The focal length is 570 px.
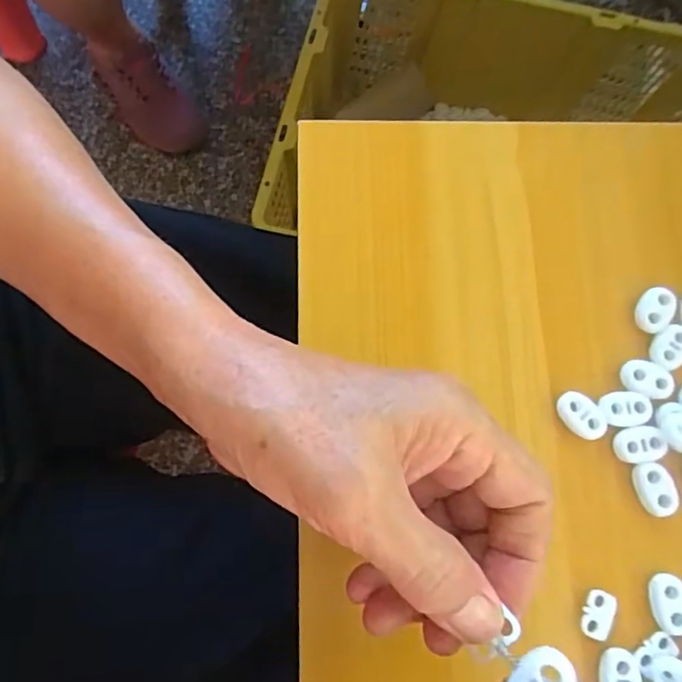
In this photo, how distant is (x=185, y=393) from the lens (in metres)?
0.193

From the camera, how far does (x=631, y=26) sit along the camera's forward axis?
0.642 meters

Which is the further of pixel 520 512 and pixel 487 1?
pixel 487 1

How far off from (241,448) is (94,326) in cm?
8.6

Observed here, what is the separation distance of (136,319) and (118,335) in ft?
0.048

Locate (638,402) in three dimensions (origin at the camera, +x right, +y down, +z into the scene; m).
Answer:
(0.130, 0.026, 0.271)

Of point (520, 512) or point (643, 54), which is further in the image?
point (643, 54)

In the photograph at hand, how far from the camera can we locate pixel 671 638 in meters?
0.260

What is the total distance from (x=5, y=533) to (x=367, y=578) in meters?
0.264

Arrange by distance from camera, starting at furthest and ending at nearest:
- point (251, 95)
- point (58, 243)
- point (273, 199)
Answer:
point (251, 95) > point (273, 199) > point (58, 243)

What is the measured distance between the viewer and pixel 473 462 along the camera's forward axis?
19.4cm

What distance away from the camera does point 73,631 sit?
0.358m

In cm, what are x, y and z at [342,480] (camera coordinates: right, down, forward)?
(0.0, 4.0, 17.1)

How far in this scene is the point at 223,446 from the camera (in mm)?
188

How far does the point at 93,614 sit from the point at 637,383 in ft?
1.113

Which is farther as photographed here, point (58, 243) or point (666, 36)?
point (666, 36)

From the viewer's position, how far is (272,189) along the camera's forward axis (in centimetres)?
58.8

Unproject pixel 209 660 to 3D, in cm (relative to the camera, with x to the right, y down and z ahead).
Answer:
(-8.5, 20.0, 37.5)

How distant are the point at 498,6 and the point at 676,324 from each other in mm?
520

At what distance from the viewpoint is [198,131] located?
2.764ft

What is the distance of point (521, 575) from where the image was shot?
7.73 inches

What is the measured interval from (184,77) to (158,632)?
769mm

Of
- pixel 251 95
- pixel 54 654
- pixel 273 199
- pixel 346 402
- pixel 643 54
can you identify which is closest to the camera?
pixel 346 402
